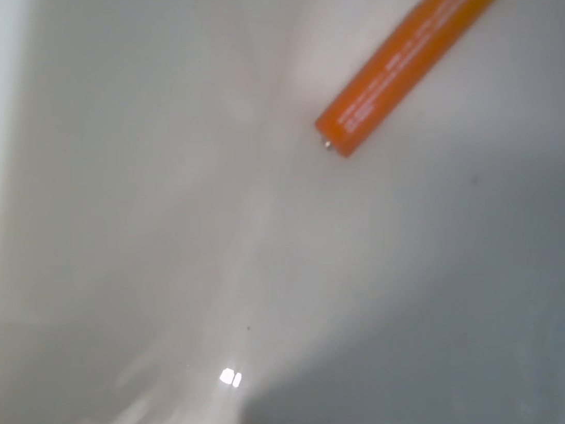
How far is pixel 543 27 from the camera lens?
0.077 metres

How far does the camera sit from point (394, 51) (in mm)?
81

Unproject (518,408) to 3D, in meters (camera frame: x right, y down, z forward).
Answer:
(0.052, 0.042, 0.081)

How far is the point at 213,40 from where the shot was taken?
0.296 ft

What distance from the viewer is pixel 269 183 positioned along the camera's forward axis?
9.0cm

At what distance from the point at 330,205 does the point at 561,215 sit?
4.5 centimetres

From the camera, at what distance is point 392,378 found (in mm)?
86

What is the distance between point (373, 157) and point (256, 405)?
6.7cm

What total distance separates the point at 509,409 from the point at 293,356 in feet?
0.162

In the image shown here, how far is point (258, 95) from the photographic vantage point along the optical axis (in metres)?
0.089

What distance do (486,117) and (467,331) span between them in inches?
1.69

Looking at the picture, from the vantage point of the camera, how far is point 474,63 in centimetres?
7.9

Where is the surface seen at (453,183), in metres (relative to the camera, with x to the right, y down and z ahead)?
(0.036, -0.005, 0.081)

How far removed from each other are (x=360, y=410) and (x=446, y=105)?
6.9 cm

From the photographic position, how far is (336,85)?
8.7 centimetres

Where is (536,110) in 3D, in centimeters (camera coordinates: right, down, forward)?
(4.9, -1.8, 7.8)

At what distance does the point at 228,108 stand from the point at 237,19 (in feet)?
0.063

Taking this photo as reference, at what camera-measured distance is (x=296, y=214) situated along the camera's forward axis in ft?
0.294
